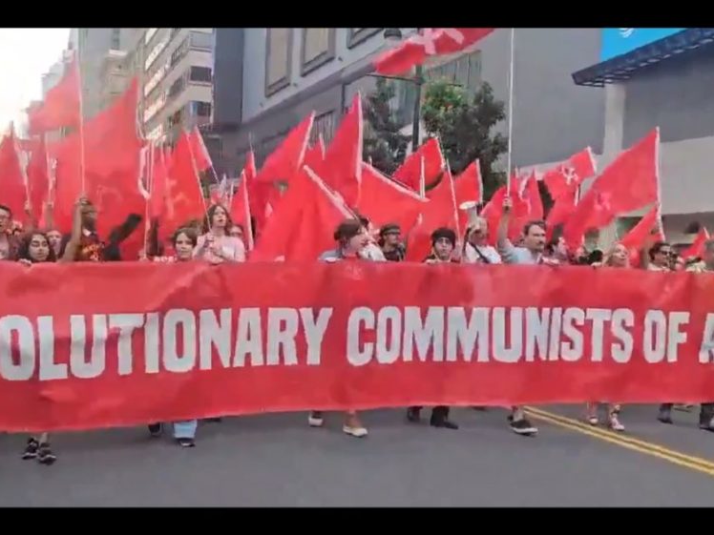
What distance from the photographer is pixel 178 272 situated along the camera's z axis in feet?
19.8

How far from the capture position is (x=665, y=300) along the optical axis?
7411mm

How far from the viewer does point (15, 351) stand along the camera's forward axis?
5.56m

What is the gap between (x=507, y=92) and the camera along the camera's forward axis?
30.2 metres

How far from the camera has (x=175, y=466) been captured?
5.59 metres

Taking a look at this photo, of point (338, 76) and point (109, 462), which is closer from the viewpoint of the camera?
point (109, 462)

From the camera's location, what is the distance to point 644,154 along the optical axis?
29.3 feet

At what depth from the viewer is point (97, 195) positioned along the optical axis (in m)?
8.72

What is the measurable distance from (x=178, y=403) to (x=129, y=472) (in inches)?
28.0

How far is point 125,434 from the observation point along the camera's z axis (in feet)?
21.5

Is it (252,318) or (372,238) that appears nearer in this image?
(252,318)

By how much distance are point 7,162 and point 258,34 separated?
210 feet

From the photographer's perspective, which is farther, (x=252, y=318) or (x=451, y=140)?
(x=451, y=140)

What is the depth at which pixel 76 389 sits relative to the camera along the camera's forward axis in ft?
18.8

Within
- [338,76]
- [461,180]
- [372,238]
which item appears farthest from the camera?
[338,76]

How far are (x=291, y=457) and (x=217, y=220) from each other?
2151 millimetres

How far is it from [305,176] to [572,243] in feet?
13.3

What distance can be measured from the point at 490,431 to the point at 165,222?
462cm

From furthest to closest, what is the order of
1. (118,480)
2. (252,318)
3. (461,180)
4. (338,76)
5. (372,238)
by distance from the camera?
(338,76) > (461,180) > (372,238) > (252,318) > (118,480)

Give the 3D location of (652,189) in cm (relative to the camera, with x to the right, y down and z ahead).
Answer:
(298, -79, 896)

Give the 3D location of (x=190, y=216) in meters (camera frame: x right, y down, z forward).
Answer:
(-1.77, -0.55, 9.33)

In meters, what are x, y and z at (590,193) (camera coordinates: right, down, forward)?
(2.44, -0.78, 9.26)

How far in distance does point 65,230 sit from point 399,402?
18.0 feet
